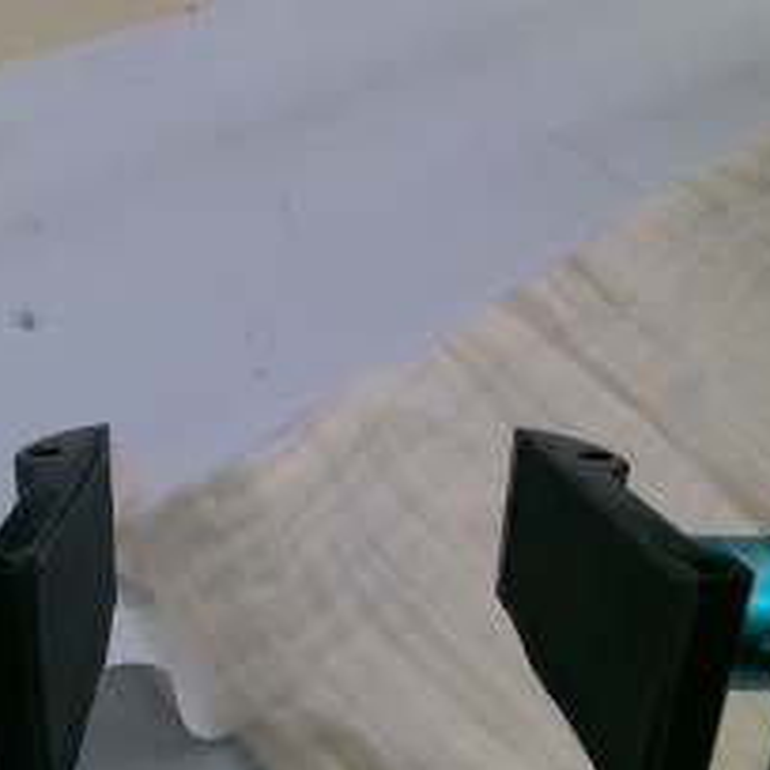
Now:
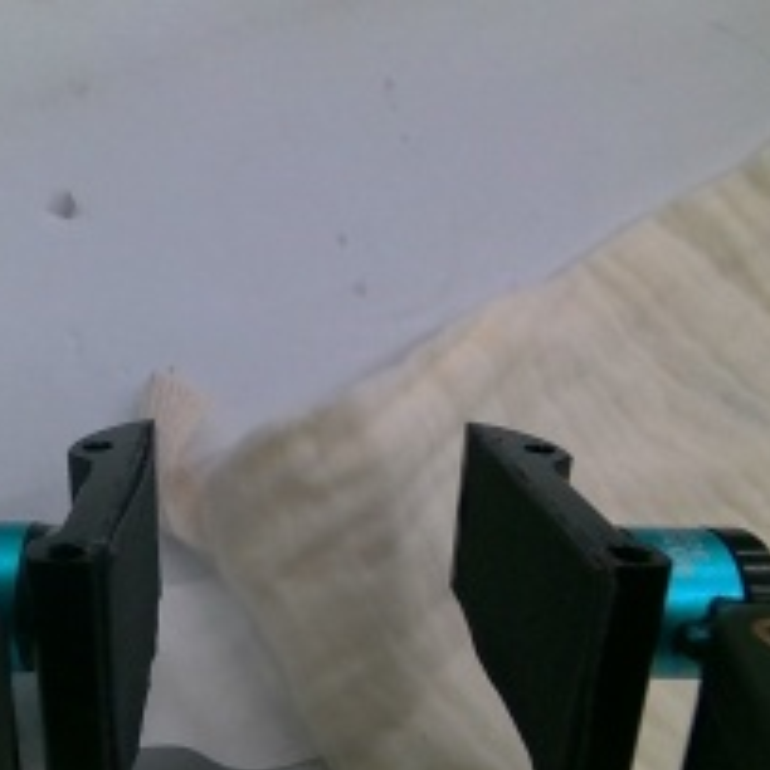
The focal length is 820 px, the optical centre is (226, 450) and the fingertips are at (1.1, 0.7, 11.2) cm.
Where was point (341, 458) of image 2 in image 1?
[235, 508]
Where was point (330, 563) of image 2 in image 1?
[232, 586]
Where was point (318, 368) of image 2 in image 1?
[228, 438]
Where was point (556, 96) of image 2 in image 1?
[419, 204]
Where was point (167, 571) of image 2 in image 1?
[113, 601]
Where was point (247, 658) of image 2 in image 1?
[174, 659]
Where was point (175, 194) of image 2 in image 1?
[110, 305]
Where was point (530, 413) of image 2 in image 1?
[392, 464]
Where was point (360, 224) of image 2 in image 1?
[260, 320]
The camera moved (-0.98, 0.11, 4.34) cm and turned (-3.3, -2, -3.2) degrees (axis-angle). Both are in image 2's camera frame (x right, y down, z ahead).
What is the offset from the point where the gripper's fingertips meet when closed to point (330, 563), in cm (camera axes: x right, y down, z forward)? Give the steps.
Same point in image 1: (232, 586)
Lens distortion: small
Without the rotation = (232, 586) rotated by (3.3, 2, 3.2) degrees = (254, 539)
Disparity in x = 254 − 330 = -76 px
Pixels from centre = 254 − 226 = 28 px
Depth = (focal length × move right − pixels from centre × move ahead) ÷ disparity = (820 × (-0.98) − 28 × 4.34) ÷ (-76) = (-803.6 − 121.52) ÷ (-76) = -925.12 ÷ (-76) = 12.2 cm
Right of the camera = (x − centre x) × depth ÷ focal length = (330 − 226) × 12.2 ÷ 820 = 1.5 cm
Down from the camera = (y − centre y) × depth ÷ focal length = (563 − 450) × 12.2 ÷ 820 = 1.7 cm
Offset = (right, down, depth) − fingertips = (1.5, 1.7, 12.2) − (1.1, 0.7, 11.2) = (0.4, 1.0, 1.0) cm
Between the fingers? maybe
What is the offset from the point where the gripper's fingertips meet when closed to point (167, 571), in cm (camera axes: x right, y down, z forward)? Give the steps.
Same point in image 1: (113, 601)
Lens distortion: small
Without the rotation = (113, 601) rotated by (3.3, 2, 3.2) degrees = (136, 546)
Disparity in x = 136 − 167 = -31 px
Pixels from centre = 136 − 226 = -90 px
Depth = (focal length × move right − pixels from centre × move ahead) ÷ disparity = (820 × (-0.98) − (-90) × 4.34) ÷ (-31) = (-803.6 − (-390.6)) ÷ (-31) = -413 ÷ (-31) = 13.3 cm
Right of the camera = (x − centre x) × depth ÷ focal length = (167 − 226) × 13.3 ÷ 820 = -1.0 cm
Down from the camera = (y − centre y) × depth ÷ focal length = (571 − 450) × 13.3 ÷ 820 = 2.0 cm
Offset = (right, down, depth) − fingertips = (-1.0, 2.0, 13.3) − (1.1, 0.7, 11.2) = (-2.1, 1.3, 2.1) cm
Between the fingers? no
